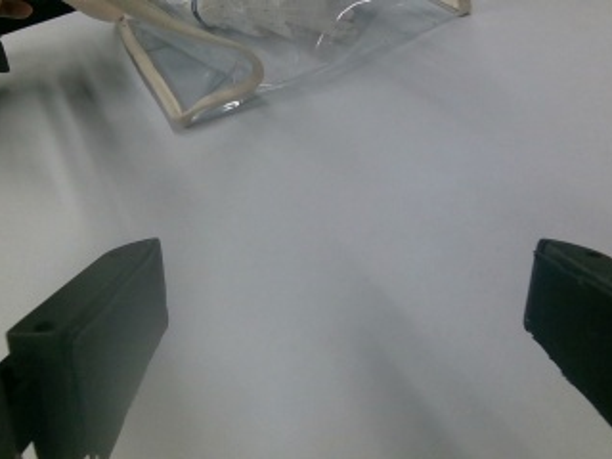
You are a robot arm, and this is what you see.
Looking at this photo, what's the depth of the spot at <314, 261>? Roughly is fine. Write numbers in words. twenty-one centimetres
camera to the spot at <572, 417> longer than camera to the spot at <314, 306>? no
Distance of the spot at <448, 266> from the lens? Roughly is fine. Write numbers in words. nineteen centimetres
Along the viewing direction, how far away is the spot at <278, 394>? Roughly is fine. Write numbers in words. seventeen centimetres
